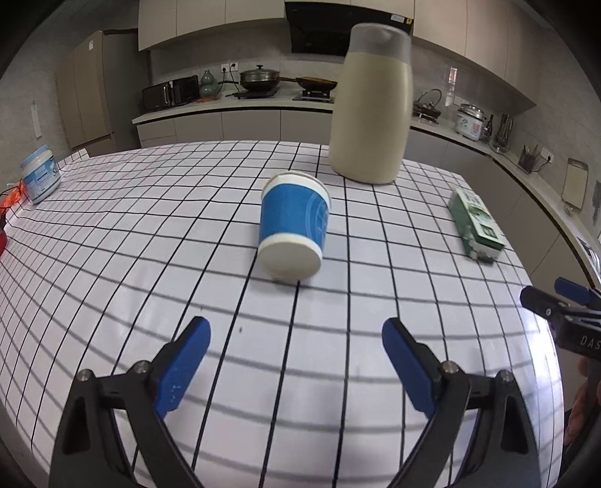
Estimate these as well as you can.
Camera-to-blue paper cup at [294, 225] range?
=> Approx. 172 mm.
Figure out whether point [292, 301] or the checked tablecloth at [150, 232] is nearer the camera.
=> Point [292, 301].
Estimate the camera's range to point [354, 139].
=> Approx. 295 mm.
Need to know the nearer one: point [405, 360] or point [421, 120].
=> Point [405, 360].
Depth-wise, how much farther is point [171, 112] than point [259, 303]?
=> Approx. 1133 mm.
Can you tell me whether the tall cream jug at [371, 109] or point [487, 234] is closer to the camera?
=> Point [487, 234].
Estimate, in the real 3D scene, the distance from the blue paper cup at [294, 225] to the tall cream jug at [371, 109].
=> Approx. 224 mm.
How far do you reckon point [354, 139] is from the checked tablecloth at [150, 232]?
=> Approx. 305 mm.
